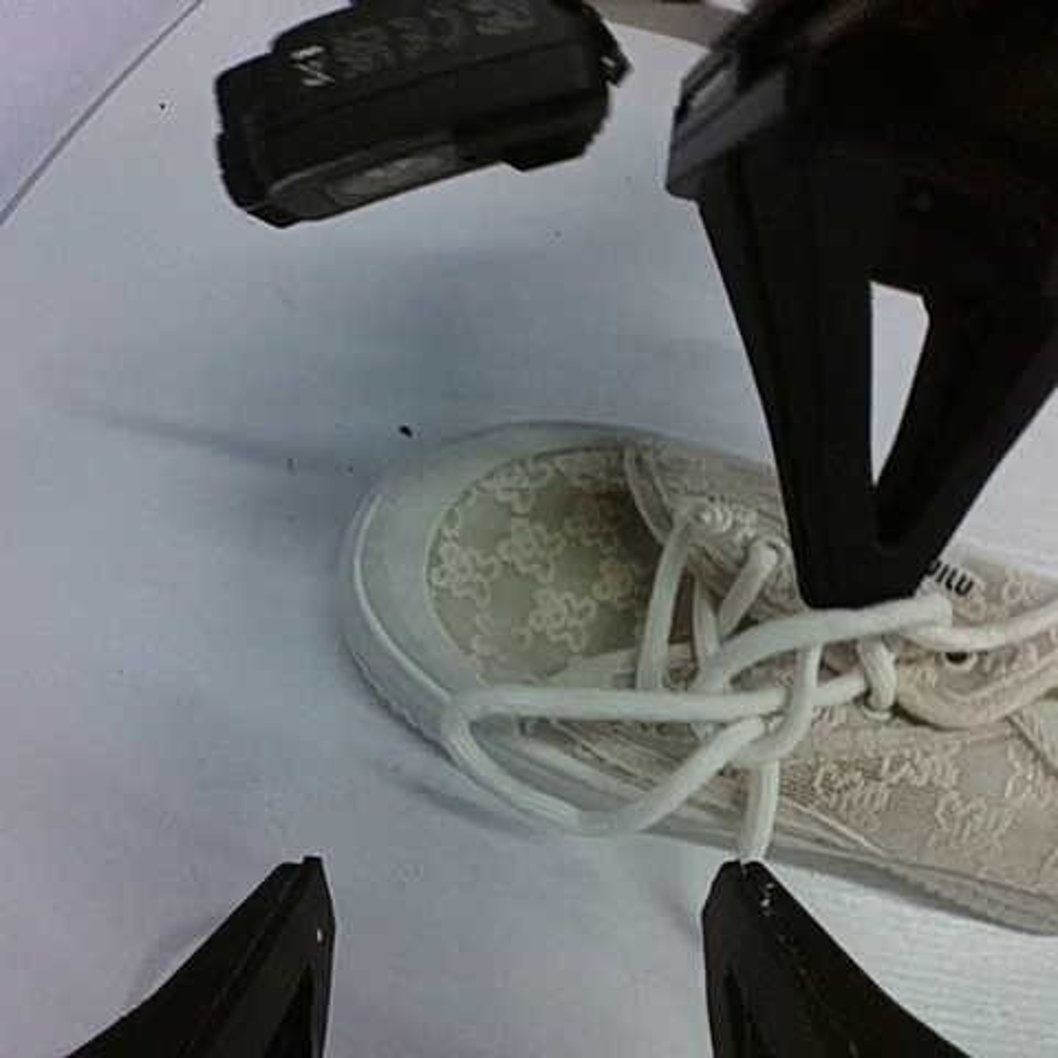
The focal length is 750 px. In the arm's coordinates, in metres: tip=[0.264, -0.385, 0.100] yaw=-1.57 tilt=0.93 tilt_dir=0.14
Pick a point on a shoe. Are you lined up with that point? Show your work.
Shoe: pixel (574, 605)
Going straight down, the gripper lands at: (600, 882)
Gap right in the picture ≈ -0.001 m
Gap up in the picture ≈ 0.066 m
Picture right, in the arm's axes = (cos(yaw), sin(yaw)) = (cos(-1.57), sin(-1.57)) = (0.001, -1.000)
Picture up, in the arm's axes = (-sin(yaw), cos(yaw)) = (1.000, 0.001)
Move = gap right × picture right + gap up × picture up = -0.001 × (0.001, -1.000) + 0.066 × (1.000, 0.001) = (0.066, 0.001) m
New position = tip + move = (0.264, -0.385) + (0.066, 0.001) = (0.330, -0.384) m
Length of the move = √(0.066² + 0.001²) = 0.066 m
Lined up (within 0.02 m)? 0.066 ≥ 0.02, so no
